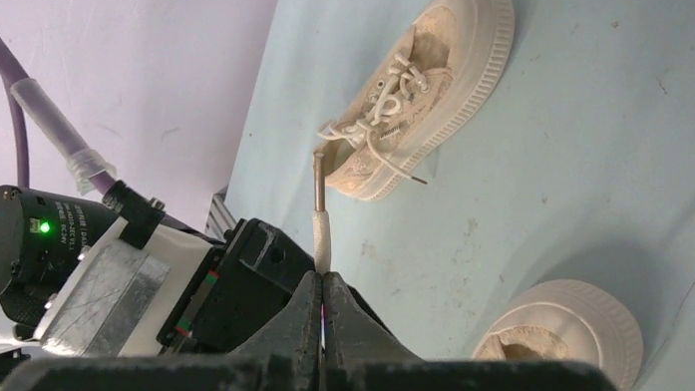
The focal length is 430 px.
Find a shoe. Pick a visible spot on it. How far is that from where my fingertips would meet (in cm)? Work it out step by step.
Where the fingertips would meet: at (322, 276), depth ≈ 14.9 cm
Shoe: at (422, 95), depth ≈ 38.7 cm
Ahead = object depth - fingertip depth = 38.7 - 14.9 = 23.8 cm
Right of the fingertips ≈ 8.9 cm
Down from the fingertips ≈ -13.5 cm
Distance = sqrt(ahead^2 + right^2 + down^2) = sqrt(23.8^2 + 8.9^2 + (-13.5)^2) = 28.8 cm
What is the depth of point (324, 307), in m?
0.108
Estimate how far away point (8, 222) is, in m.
0.197
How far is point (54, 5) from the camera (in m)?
0.580
